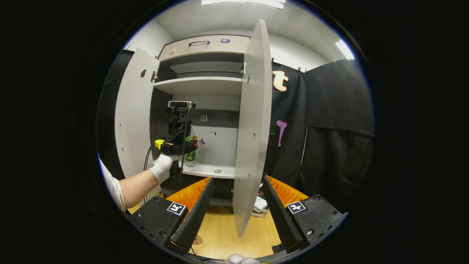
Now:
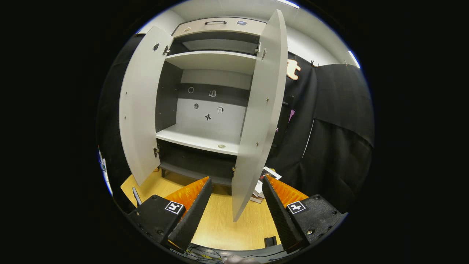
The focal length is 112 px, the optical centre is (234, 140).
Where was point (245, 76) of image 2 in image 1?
[233, 97]
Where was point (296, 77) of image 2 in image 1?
[284, 88]
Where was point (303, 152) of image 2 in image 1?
[300, 162]
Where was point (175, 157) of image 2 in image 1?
[174, 183]
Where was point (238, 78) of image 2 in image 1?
[227, 100]
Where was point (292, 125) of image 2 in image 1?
[286, 137]
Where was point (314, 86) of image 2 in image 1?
[302, 94]
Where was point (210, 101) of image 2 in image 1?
[202, 126]
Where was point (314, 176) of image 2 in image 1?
[315, 183]
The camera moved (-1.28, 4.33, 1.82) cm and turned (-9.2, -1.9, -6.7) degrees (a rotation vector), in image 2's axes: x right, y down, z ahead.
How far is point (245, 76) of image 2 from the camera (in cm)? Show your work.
In image 1: (233, 97)
Lens distortion: too large to triangulate
Depth: about 56.9 cm
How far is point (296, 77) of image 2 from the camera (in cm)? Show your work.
In image 1: (284, 88)
Lens distortion: too large to triangulate
Depth: about 80.4 cm
